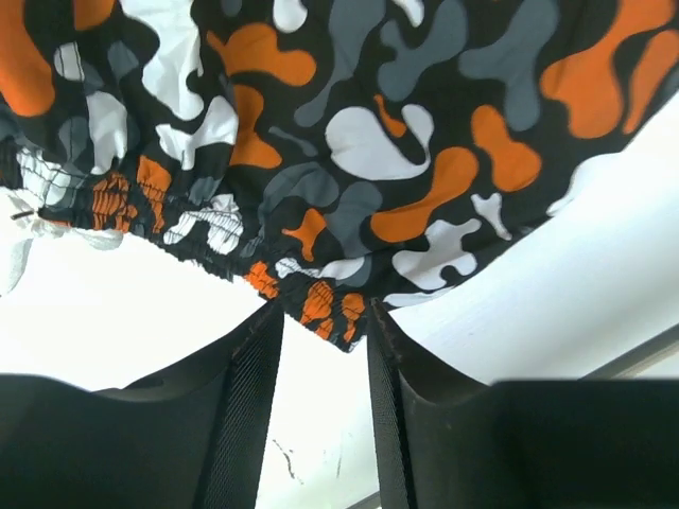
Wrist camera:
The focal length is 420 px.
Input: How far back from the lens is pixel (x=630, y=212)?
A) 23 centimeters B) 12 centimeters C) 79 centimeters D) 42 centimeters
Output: A) 23 centimeters
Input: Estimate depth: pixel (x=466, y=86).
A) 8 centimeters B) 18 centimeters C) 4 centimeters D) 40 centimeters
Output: B) 18 centimeters
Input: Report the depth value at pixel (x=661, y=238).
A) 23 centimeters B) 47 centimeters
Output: A) 23 centimeters
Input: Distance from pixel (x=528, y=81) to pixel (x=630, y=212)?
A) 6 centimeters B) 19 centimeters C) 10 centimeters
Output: C) 10 centimeters
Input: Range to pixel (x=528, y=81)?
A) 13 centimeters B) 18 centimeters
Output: B) 18 centimeters
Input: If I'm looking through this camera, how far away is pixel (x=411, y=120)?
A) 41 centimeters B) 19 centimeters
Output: B) 19 centimeters
